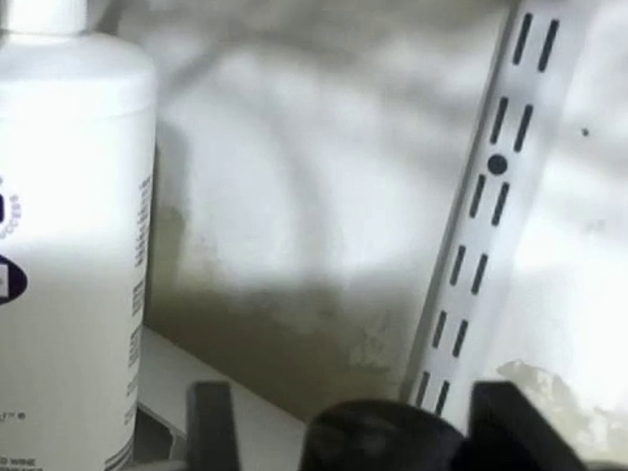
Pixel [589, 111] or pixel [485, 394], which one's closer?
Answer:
pixel [485, 394]
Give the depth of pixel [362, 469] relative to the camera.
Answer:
0.161 m
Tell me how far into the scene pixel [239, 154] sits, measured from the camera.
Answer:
0.469 m
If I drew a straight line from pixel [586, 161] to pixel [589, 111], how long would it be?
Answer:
0.019 m
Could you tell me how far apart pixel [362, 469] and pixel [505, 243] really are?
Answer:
0.245 m
